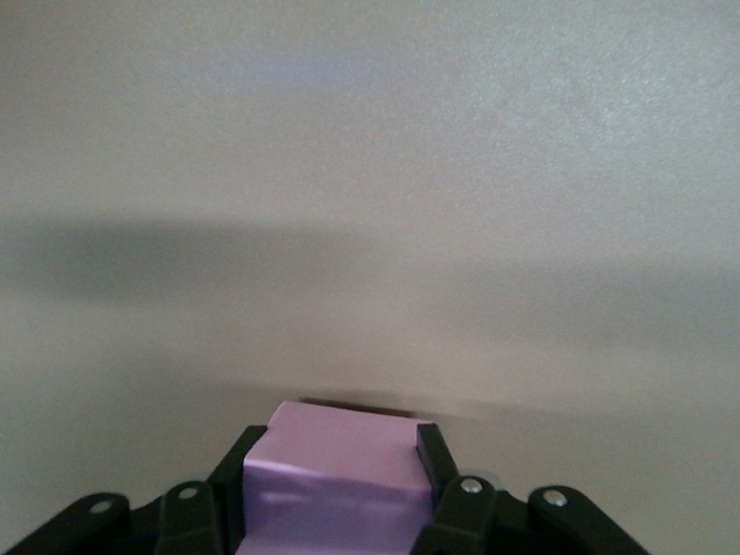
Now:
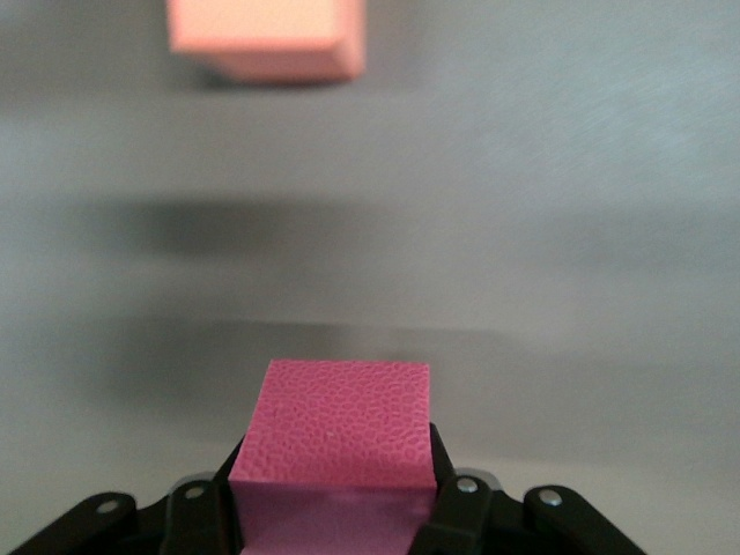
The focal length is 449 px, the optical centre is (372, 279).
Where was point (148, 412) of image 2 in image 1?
[95, 68]
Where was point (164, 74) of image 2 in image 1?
out of view
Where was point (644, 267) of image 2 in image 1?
out of view
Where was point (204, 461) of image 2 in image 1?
[182, 163]
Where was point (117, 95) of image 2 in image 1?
out of view
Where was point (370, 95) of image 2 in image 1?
out of view
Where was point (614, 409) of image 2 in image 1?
out of view
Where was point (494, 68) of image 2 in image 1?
out of view
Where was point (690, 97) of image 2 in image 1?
out of view
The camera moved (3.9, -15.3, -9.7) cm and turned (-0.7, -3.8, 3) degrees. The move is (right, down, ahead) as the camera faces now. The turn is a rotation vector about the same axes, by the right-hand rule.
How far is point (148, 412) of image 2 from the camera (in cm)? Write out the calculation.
Same point in image 1: (95, 68)
Lens distortion: small
Corrected for the turn = (95, 68) rotated by (0.7, 3.8, -3) degrees = (123, 83)
Parallax in y = 83 - 412 = -329 px
Pixels from centre = 83 - 279 = -196 px
Depth = (focal length × move down - pixels from centre × move ahead) / parallax = (449 × (-15.3) - (-196) × (-9.7)) / (-329) = (-6869.7 - 1901.2) / (-329) = -8770.9 / (-329) = 26.7 cm
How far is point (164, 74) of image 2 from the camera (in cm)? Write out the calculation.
Same point in image 1: out of view, so can't triangulate
Estimated depth ≈ 21.6 cm
